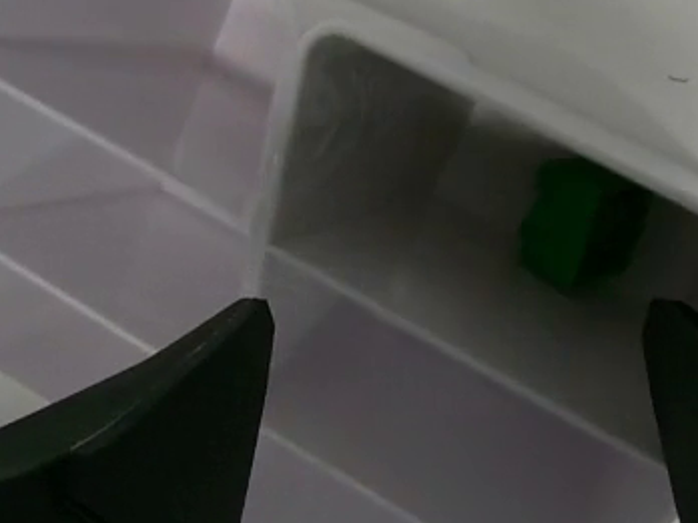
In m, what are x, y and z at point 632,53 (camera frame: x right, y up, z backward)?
(0.088, 0.065, -0.232)

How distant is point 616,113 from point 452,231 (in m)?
0.065

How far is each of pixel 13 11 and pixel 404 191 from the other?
107 mm

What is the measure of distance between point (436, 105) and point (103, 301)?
0.101 meters

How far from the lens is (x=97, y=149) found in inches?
10.06

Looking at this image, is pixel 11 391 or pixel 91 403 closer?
pixel 91 403

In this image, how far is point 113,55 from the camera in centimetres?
23.4

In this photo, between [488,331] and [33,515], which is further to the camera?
[488,331]

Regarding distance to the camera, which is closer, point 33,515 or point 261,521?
point 33,515

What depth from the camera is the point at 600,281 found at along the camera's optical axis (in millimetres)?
234

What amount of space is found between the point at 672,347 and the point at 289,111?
0.252 ft

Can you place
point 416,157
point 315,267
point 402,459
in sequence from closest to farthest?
point 315,267, point 402,459, point 416,157

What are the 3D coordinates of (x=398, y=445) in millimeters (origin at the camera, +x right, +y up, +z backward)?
(13, -45, -197)

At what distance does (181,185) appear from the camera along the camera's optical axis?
27.1cm

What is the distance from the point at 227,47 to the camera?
10.99 inches

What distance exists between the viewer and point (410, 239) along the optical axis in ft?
0.686

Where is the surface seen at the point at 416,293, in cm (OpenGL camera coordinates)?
(1.5, -0.7, -17.1)

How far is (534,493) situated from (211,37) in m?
0.182

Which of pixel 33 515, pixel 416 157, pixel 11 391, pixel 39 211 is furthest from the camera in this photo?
pixel 11 391

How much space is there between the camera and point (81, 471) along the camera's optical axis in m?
0.082

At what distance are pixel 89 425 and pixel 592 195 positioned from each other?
0.151 m

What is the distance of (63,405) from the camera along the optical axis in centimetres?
10.2

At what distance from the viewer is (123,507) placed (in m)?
0.091
